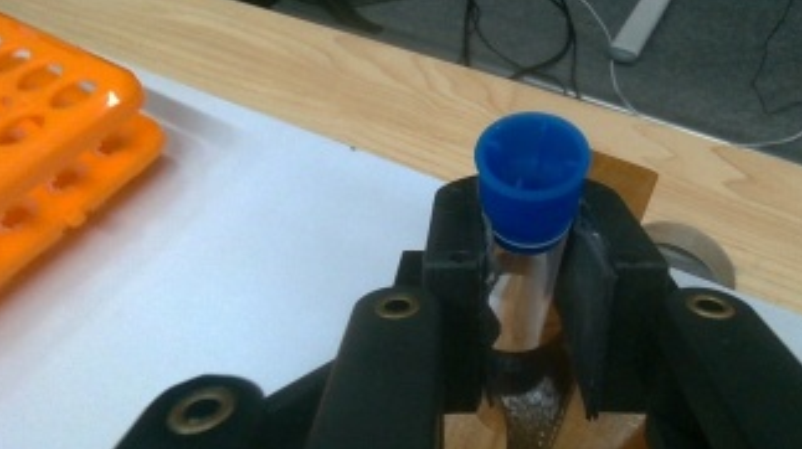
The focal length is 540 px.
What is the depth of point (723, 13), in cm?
138.7
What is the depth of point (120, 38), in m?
0.354
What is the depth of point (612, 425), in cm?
15.7
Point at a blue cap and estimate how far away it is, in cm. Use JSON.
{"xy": [532, 150], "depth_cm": 6.9}
